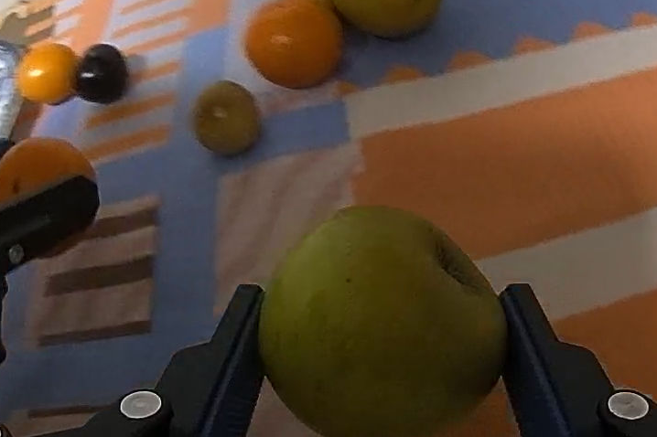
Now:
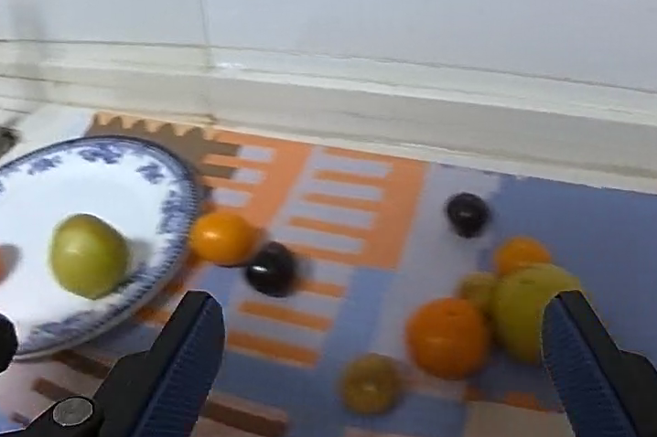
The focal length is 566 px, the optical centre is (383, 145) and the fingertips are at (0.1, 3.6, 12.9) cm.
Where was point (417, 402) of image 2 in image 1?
[288, 120]
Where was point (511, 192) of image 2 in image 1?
out of view
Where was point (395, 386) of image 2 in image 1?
[256, 112]
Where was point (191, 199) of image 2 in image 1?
[16, 63]
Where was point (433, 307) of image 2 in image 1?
[265, 11]
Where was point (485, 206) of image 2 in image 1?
out of view
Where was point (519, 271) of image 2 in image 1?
out of view
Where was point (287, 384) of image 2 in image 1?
[147, 167]
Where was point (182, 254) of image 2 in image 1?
[15, 108]
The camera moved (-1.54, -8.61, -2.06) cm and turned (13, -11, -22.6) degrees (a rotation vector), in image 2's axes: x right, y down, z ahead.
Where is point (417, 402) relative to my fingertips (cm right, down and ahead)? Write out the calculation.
In image 1: (288, 120)
Lens distortion: too large to triangulate
Depth by eye ≈ 24.6 cm
Right of the camera ≈ 1.6 cm
Down from the camera ≈ 12.1 cm
From the fingertips = (right, down, depth) - fingertips = (1.6, 12.1, 24.6) - (0.1, 3.6, 12.9) = (1.5, 8.5, 11.7) cm
Between the fingers? no
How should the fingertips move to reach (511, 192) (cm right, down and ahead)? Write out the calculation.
In image 1: out of view, so can't triangulate
Depth by eye ≈ 37.5 cm
Right of the camera = (x - centre x) · depth / focal length = (511 - 383) · 37.5 / 566 = 8.5 cm
Down from the camera = (y - centre y) · depth / focal length = (192 - 145) · 37.5 / 566 = 3.1 cm
From the fingertips = (right, down, depth) - fingertips = (8.5, 3.1, 37.5) - (0.1, 3.6, 12.9) = (8.4, -0.5, 24.6) cm
Between the fingers? no
